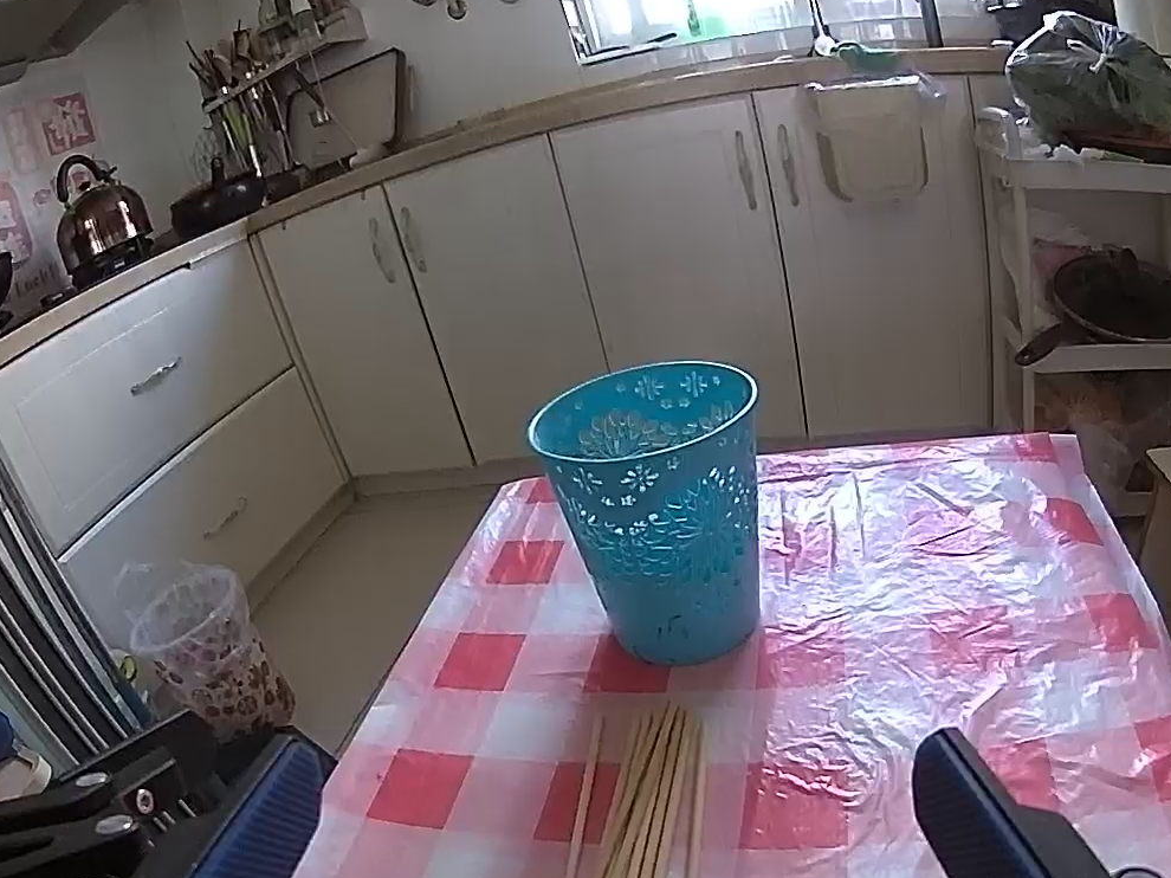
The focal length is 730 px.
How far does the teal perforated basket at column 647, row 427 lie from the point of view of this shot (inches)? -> About 18.8 in.
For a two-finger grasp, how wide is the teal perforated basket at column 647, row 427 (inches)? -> My estimate is 4.3 in.
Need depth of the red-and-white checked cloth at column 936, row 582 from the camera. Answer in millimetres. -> Estimated at 456 mm.
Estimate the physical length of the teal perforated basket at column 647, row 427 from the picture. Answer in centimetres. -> close to 18.8 cm
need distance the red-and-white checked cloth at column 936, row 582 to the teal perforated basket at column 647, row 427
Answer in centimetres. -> ~22.1 cm
